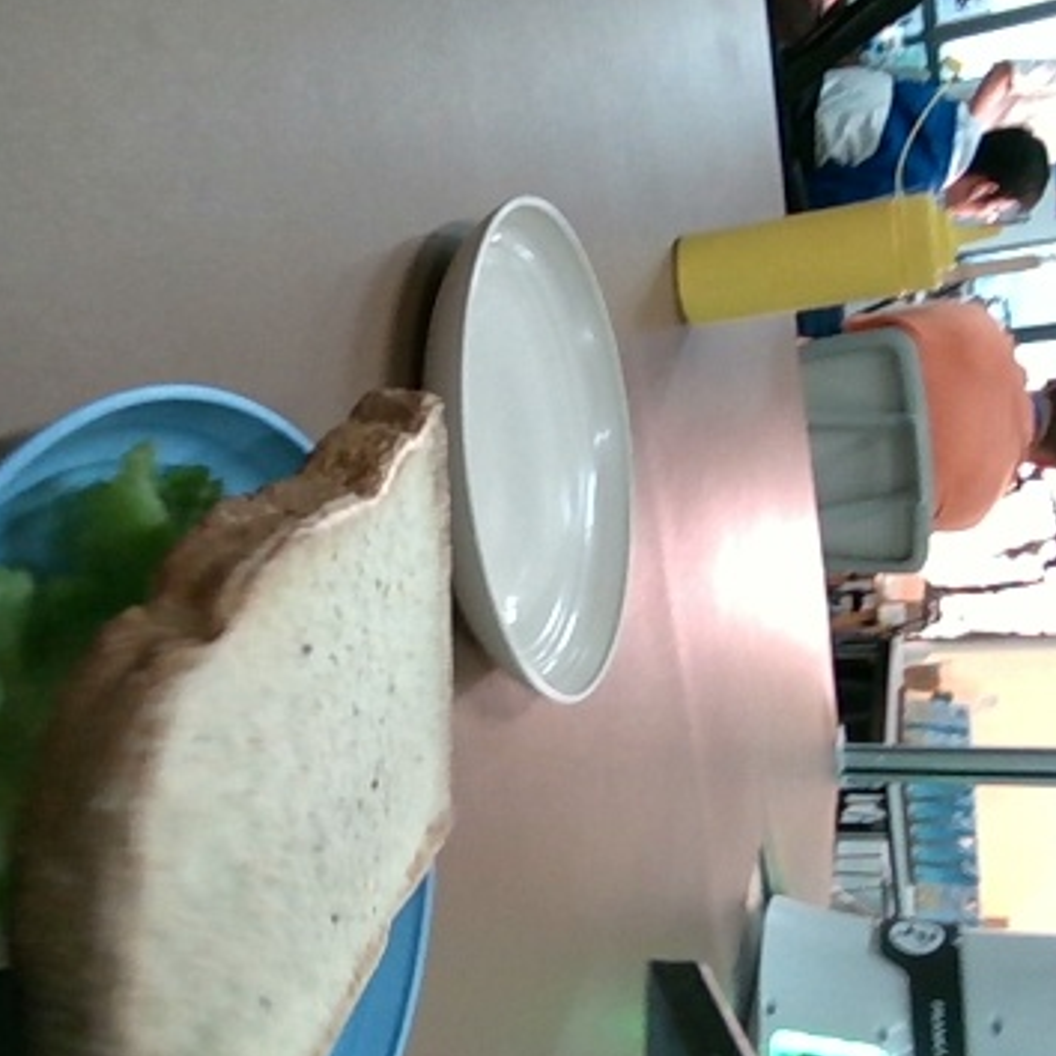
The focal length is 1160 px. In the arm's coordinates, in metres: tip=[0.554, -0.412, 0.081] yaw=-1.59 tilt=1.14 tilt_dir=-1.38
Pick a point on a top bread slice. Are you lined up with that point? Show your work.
Top bread slice: at (246, 815)
Spot straight below the gripper: (246, 987)
Offset right in the image ~ 0.002 m
Offset up in the image ~ 0.025 m
Image right, in the arm's axes = (cos(yaw), sin(yaw)) = (cos(-1.59), sin(-1.59)) = (-0.019, -1.000)
Image up, in the arm's axes = (-sin(yaw), cos(yaw)) = (1.000, -0.019)
Move = offset right * image right + offset up * image up = 0.002 * (-0.019, -1.000) + 0.025 * (1.000, -0.019) = (0.025, -0.002) m
Goal = tip + move = (0.554, -0.412) + (0.025, -0.002) = (0.579, -0.414) m
Length of the move = sqrt(0.025**2 + (-0.002)**2) = 0.025 m
Lined up (within 0.02 m)? 0.025 >= 0.02, so no
